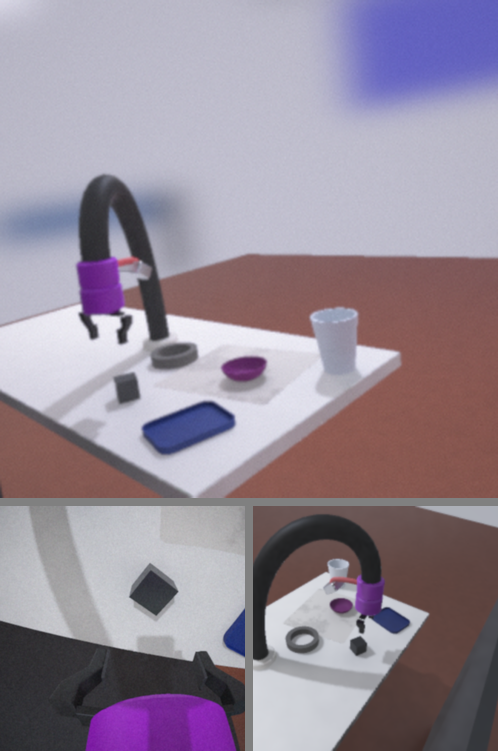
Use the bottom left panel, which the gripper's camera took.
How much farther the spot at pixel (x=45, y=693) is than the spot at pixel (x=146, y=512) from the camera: 9.4 in.
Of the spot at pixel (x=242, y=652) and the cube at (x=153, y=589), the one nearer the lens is the cube at (x=153, y=589).
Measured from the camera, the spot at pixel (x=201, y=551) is 7.3 in away.
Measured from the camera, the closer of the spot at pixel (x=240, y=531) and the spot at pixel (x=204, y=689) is the spot at pixel (x=240, y=531).
